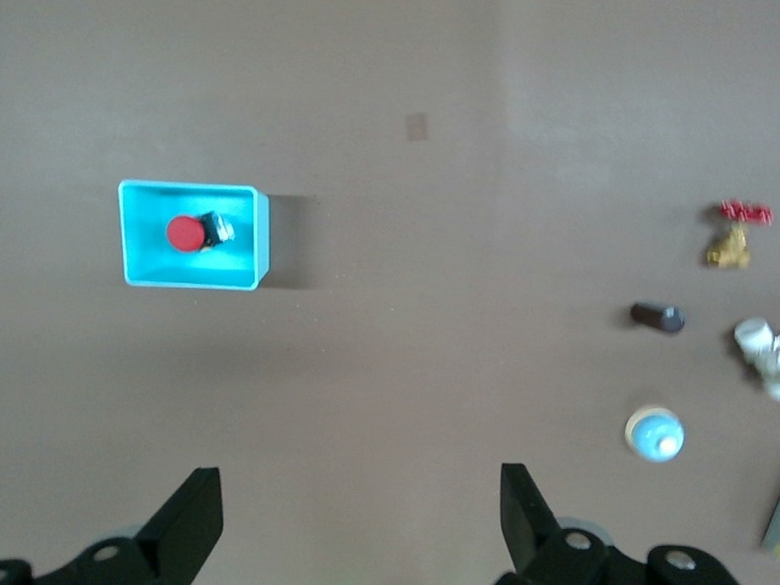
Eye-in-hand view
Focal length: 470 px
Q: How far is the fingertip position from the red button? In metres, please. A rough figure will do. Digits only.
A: 0.40
